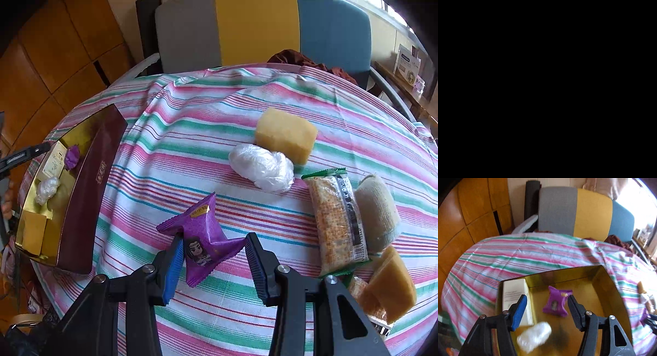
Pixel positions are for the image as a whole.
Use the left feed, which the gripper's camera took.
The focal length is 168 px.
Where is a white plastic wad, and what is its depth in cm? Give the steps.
Pixel: (259, 166)
Endpoints: (252, 182), (272, 151)
Size in the image = sqrt((272 - 252)^2 + (182 - 151)^2) = 37 px
Physical size ≈ 3.3 cm
Distance from the camera = focal length * physical size / size in the image = 168 * 3.3 / 37 = 15.0 cm
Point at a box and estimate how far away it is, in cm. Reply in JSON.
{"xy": [90, 192], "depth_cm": 17.2}
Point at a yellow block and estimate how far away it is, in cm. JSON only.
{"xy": [286, 138], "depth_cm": 15.6}
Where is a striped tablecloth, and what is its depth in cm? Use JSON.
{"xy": [191, 115], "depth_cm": 23.6}
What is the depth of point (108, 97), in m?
0.403
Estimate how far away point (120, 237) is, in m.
0.155
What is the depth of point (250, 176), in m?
0.148
